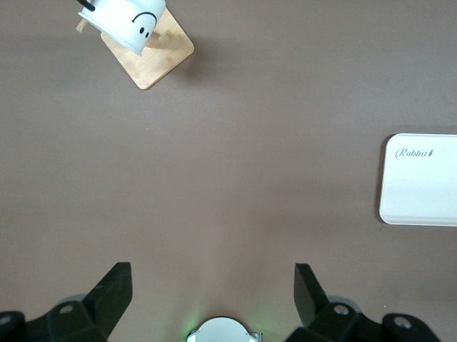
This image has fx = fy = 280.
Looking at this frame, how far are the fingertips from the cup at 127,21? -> 374 mm.
